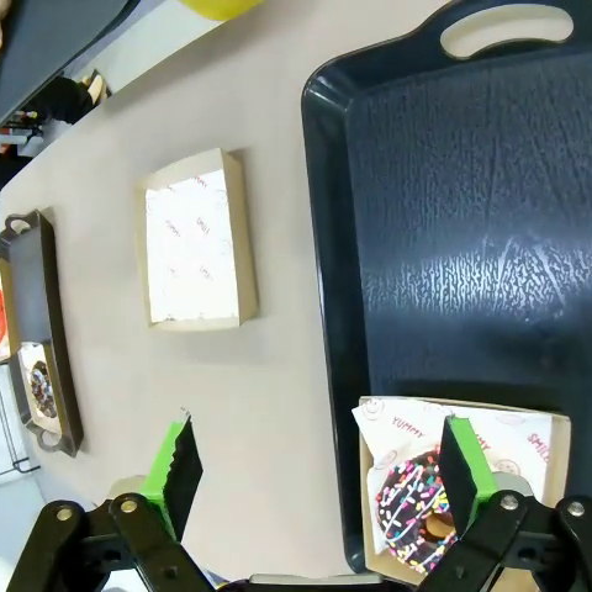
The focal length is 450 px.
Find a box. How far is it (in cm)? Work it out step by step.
Position in the image: (191, 233)
Opposite edges: (184, 159), (203, 329)
Span in the image = sqrt((203 - 184)^2 + (329 - 159)^2) = 171 px
Actual span ≈ 15.2 cm
Depth = focal length * actual span / span in the image = 450 * 15.2 / 171 = 40.0 cm
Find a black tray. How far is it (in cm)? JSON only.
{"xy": [507, 200], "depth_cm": 24.1}
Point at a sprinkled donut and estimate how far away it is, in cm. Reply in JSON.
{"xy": [413, 514], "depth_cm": 25.9}
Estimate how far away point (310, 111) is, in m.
0.28
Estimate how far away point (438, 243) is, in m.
0.27
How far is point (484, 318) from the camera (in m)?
0.26
